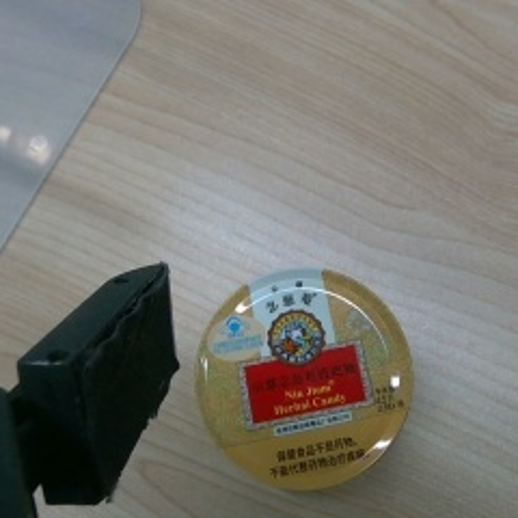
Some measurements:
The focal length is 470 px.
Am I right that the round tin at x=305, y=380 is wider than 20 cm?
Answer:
no
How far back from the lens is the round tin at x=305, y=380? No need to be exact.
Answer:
Its depth is about 15 cm.
